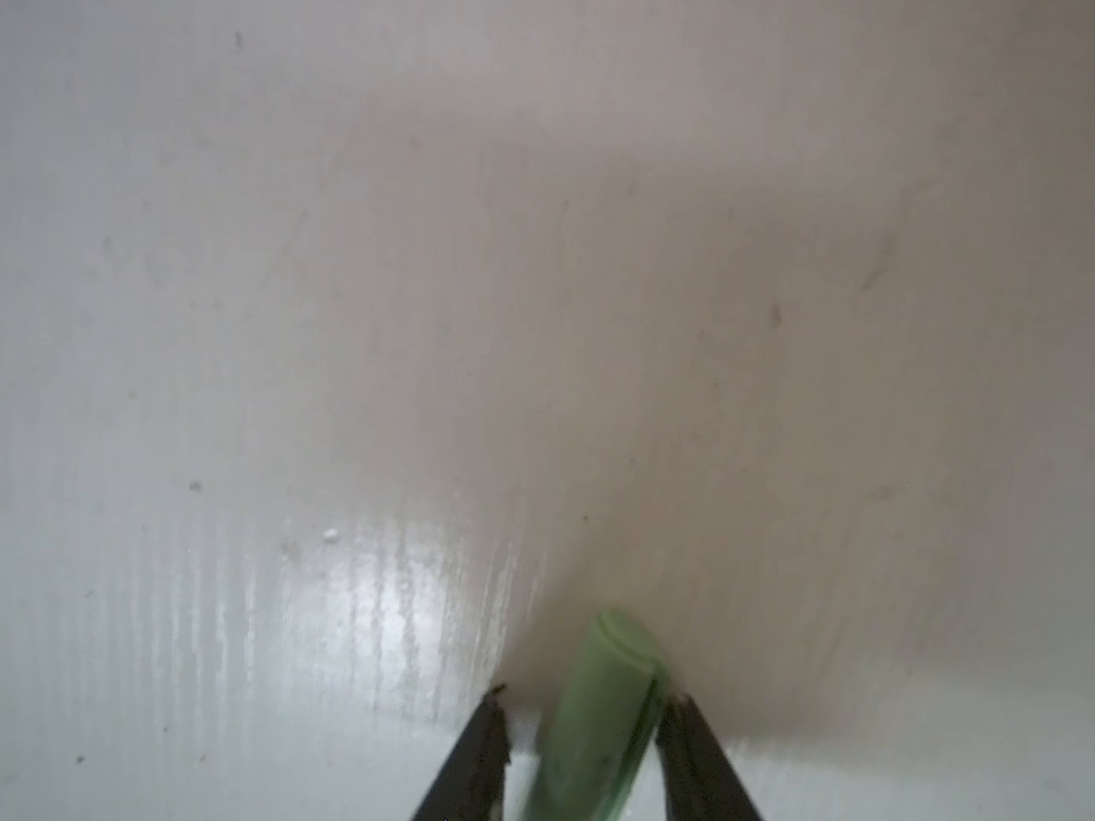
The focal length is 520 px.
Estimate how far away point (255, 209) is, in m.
0.075
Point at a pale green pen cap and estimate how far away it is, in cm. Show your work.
Location: (599, 737)
Edge pixels: (540, 753), (630, 788)
Size in the image = √((630 - 540)² + (788 - 753)²) = 97 px
Physical size ≈ 1.7 cm
Distance from the camera = focal length · physical size / size in the image = 520 · 1.7 / 97 = 9.1 cm
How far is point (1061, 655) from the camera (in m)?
0.094
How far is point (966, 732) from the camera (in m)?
0.098
